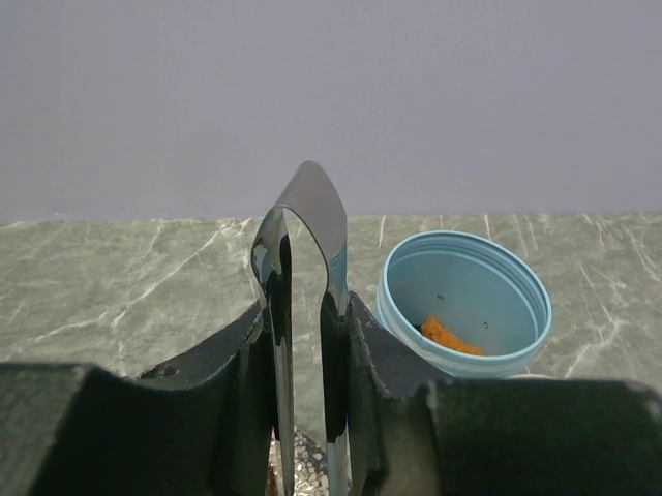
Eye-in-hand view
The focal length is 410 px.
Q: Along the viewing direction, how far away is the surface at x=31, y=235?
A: 459 mm
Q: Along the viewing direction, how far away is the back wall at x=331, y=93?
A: 431 mm
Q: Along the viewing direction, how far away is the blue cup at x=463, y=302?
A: 324 mm
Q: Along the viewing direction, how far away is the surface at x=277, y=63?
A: 403 mm
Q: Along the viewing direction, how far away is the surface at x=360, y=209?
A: 539 mm
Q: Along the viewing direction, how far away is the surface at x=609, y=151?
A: 529 mm
